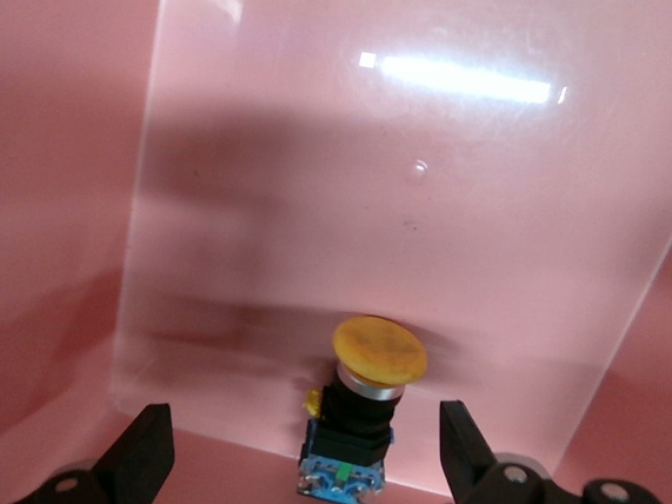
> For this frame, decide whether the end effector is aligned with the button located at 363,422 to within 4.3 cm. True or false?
True.
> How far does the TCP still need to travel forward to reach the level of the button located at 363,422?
~1.4 cm.
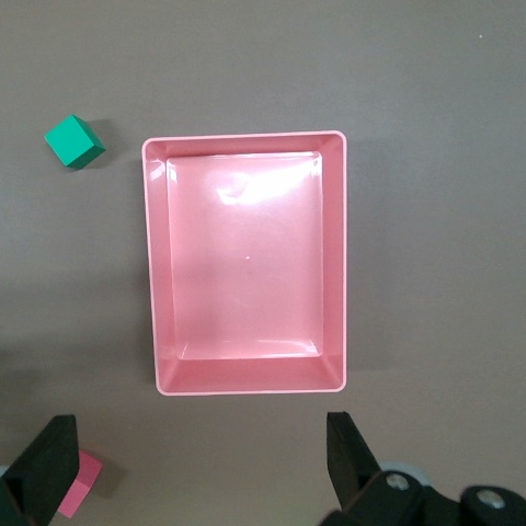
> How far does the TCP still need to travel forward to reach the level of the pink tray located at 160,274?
~40.6 cm.
